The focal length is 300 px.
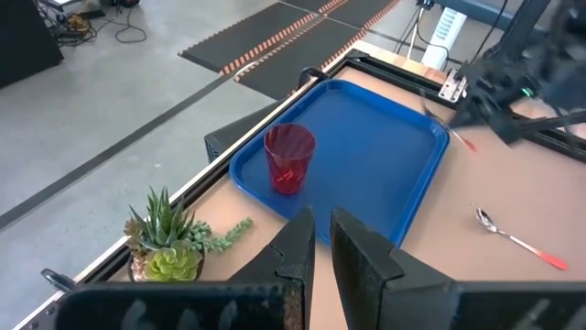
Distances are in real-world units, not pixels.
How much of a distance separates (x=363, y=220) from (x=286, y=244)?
513mm

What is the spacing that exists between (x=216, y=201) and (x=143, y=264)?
0.623 feet

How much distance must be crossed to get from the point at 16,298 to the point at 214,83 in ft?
5.850

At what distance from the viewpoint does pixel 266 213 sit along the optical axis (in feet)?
1.832

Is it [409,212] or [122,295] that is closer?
[122,295]

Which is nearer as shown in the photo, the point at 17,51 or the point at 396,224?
the point at 396,224

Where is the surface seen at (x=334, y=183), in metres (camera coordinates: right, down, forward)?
(0.080, 0.032, 0.619)

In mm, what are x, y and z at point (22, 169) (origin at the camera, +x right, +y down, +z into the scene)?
(-1593, 4, 1710)

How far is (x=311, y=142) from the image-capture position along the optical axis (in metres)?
0.538

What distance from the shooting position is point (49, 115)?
2.018m

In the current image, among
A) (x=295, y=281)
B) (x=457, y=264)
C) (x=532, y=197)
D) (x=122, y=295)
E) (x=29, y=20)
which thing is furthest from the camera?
(x=29, y=20)

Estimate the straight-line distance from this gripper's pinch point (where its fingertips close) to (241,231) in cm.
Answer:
43.7

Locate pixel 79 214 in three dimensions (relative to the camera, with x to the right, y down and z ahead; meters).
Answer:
(-1.137, 0.239, 1.540)

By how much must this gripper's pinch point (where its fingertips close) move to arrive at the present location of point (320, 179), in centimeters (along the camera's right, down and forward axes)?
(4.2, 0.3, 51.4)

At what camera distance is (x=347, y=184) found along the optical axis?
2.034ft

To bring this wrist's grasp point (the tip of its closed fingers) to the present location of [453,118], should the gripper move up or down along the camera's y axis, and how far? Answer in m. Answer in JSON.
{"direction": "up", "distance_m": 0.115}

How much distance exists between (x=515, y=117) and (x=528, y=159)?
5.87 inches

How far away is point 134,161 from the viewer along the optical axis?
5.943ft

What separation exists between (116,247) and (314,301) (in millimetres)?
321

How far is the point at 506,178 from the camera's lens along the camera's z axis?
26.56 inches

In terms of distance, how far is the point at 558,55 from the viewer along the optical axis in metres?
0.416

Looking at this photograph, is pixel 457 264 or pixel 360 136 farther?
pixel 360 136

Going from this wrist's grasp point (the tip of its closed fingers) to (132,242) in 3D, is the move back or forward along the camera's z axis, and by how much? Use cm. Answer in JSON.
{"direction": "forward", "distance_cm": 28.9}

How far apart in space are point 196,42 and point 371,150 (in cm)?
269.9

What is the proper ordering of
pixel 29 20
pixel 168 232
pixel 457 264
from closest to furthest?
pixel 168 232 → pixel 457 264 → pixel 29 20

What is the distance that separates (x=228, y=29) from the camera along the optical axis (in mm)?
3076

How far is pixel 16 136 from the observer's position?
6.142 feet
